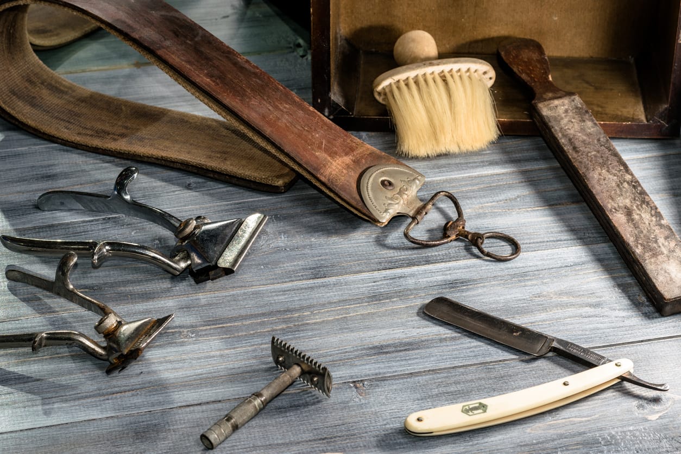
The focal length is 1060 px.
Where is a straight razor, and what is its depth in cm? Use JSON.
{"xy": [519, 335], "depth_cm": 63.3}
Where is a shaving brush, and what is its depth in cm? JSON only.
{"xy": [437, 99], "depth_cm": 77.1}
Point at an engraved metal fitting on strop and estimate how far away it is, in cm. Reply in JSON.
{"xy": [406, 201], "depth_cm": 71.7}
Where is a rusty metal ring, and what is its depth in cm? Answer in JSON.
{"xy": [497, 236], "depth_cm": 70.3}
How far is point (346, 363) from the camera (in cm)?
62.9
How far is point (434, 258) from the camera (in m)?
0.694
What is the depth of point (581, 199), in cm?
73.6
